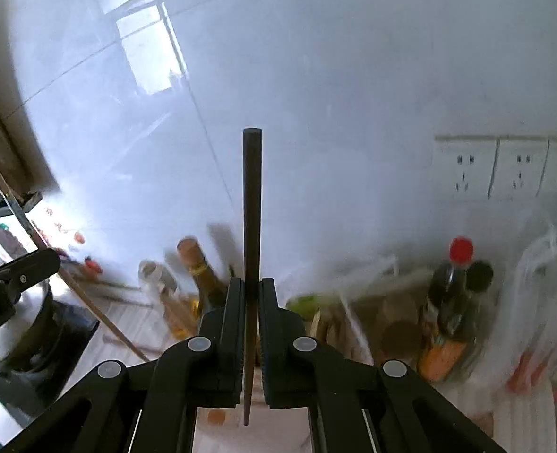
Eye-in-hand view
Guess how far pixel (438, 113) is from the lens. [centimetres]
26.3

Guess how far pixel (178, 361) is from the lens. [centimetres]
6.5

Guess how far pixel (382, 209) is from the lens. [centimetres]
35.8

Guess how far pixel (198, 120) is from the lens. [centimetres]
32.2

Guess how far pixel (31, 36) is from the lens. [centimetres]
24.5

